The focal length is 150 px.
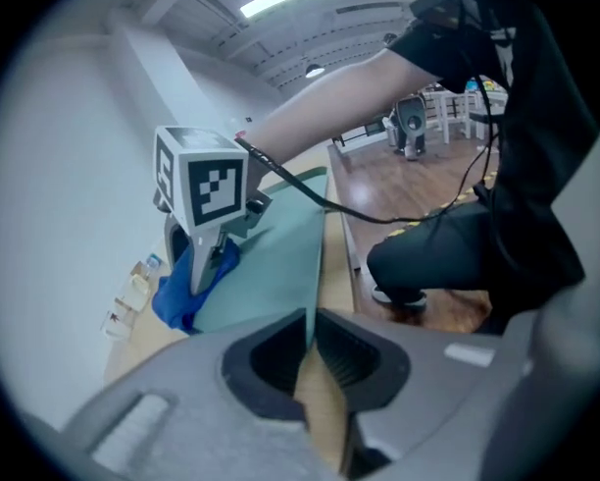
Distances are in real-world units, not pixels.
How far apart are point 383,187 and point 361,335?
1639 mm

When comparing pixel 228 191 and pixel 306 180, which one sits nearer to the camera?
pixel 228 191

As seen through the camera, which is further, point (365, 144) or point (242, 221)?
point (365, 144)

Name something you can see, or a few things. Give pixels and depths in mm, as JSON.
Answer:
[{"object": "cloth", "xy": [184, 293], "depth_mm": 160}]

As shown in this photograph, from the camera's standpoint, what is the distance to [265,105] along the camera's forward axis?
8.558 feet

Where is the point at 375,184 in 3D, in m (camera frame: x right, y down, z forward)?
(0.820, -0.615, 1.439)

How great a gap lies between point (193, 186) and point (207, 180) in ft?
0.036

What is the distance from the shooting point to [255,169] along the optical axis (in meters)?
0.157

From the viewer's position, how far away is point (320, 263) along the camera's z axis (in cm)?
14.5

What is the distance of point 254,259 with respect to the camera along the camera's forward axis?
0.626 ft

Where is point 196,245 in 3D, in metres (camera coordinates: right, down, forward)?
(-0.115, 0.007, 0.145)

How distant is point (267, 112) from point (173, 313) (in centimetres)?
393.8

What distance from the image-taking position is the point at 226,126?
120.1 centimetres

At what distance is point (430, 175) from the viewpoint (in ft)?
3.727

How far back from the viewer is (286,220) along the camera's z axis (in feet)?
0.707

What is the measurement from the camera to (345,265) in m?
0.133

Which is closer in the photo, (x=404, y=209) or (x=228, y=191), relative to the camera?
(x=228, y=191)

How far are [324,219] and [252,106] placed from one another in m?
3.310
